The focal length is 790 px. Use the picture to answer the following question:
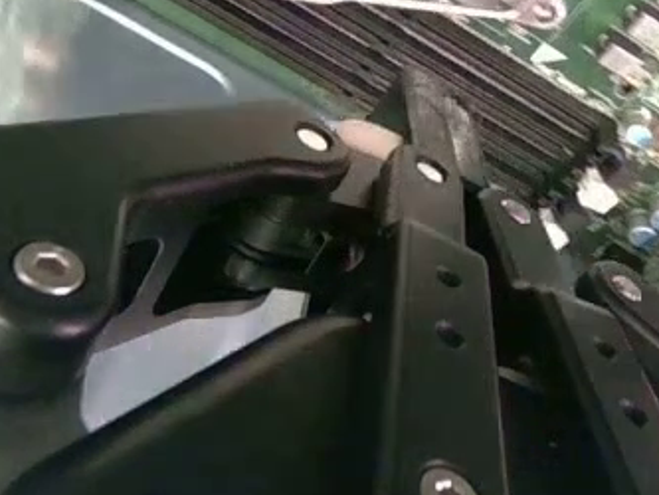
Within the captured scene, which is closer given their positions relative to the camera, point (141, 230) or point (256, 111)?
point (141, 230)

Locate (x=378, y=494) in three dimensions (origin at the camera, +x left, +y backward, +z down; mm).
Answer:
(-4, -63, 19)

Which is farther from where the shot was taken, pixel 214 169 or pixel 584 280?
pixel 584 280

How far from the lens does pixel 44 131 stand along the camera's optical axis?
86mm

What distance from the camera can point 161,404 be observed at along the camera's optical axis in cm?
7.2

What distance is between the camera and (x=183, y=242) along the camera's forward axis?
0.10m

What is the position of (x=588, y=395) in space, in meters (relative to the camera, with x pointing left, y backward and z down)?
(-0.028, -0.085, 0.016)

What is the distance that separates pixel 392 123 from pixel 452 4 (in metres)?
0.07

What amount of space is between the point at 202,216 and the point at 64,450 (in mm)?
39

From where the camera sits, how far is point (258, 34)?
214mm

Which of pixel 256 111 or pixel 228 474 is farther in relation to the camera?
pixel 256 111

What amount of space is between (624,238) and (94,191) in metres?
0.20

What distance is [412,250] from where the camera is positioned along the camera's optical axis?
3.70 inches

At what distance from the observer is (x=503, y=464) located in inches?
2.79

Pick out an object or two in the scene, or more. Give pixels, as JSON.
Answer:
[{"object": "thin wire lever", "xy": [392, 0]}]

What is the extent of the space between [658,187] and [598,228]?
24 mm

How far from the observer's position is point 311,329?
86 millimetres

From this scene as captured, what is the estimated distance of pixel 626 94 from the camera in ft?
0.67
